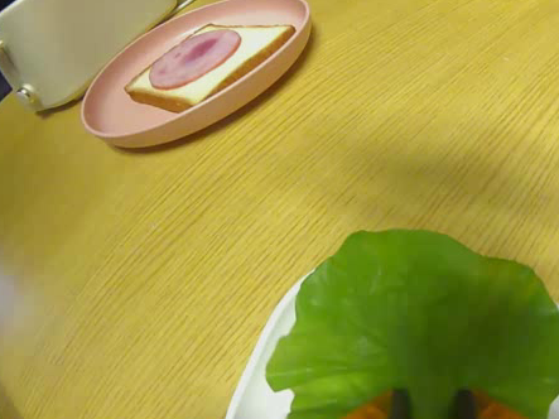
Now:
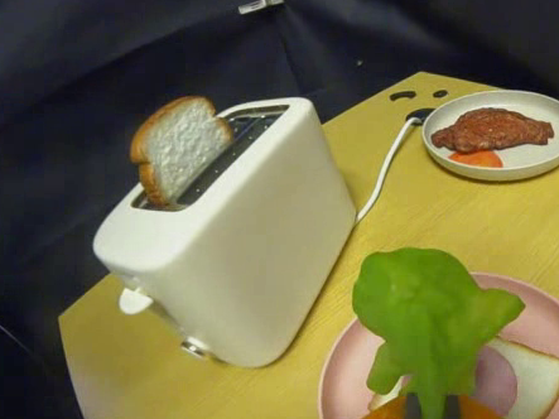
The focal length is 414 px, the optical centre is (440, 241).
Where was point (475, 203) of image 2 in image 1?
out of view
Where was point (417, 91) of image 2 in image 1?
out of view
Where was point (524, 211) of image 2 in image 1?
out of view
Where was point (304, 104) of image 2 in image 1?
out of view
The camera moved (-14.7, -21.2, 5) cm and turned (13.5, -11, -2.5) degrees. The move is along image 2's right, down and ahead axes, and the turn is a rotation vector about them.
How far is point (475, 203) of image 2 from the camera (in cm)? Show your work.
Same point in image 1: out of view, so can't triangulate
Depth by eye: about 44.3 cm
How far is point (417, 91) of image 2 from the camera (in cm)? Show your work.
Same point in image 1: out of view, so can't triangulate
Depth by eye: about 66.7 cm
